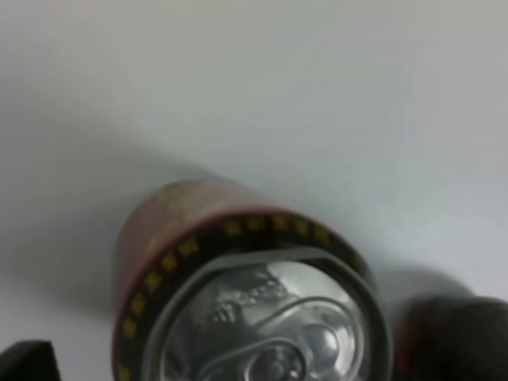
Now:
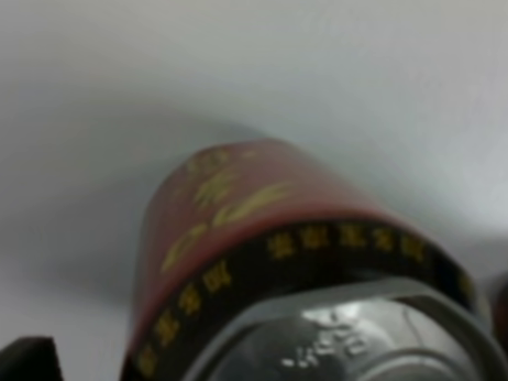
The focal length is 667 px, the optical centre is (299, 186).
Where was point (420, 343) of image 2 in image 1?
[324, 292]
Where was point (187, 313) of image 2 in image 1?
[168, 270]
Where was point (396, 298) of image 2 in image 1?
[309, 261]
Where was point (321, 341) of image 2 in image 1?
[258, 288]
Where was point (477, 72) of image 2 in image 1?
[388, 133]
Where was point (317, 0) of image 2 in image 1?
[262, 72]
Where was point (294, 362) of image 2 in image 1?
[239, 303]
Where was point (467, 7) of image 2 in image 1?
[380, 83]
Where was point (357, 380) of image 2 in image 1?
[281, 315]
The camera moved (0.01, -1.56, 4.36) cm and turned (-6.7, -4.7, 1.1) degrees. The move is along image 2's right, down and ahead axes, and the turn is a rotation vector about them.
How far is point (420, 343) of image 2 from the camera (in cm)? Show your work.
Match in image 1: (324, 292)
Lens distortion: small
With the camera's turn undone = (324, 292) rotated by (6.7, 4.7, -1.1) degrees = (380, 213)
Shift in y = 213 − 343 = -130 px
Pixels from centre = 213 − 186 = 27 px
Depth = (focal length × move down − pixels from centre × move ahead) / shift = (667 × (-1.56) − 27 × 4.36) / (-130) = (-1040.52 − 117.72) / (-130) = -1158.24 / (-130) = 8.9 cm
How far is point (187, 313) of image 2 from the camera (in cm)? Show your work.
Match in image 1: (168, 270)
Lens distortion: small
With the camera's turn undone = (168, 270) rotated by (6.7, 4.7, -1.1) degrees = (226, 193)
Shift in y = 193 − 313 = -120 px
Pixels from centre = 193 − 186 = 7 px
Depth = (focal length × move down − pixels from centre × move ahead) / shift = (667 × (-1.56) − 7 × 4.36) / (-120) = (-1040.52 − 30.52) / (-120) = -1071.04 / (-120) = 8.9 cm
